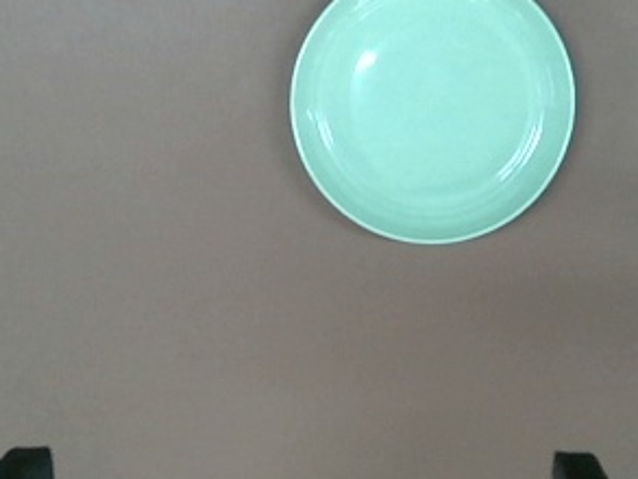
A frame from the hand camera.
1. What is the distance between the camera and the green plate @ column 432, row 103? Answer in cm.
Around 60.8 centimeters.
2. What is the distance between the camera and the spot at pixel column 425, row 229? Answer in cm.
Around 61.2 centimeters.
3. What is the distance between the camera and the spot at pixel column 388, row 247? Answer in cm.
Around 63.7 centimeters.
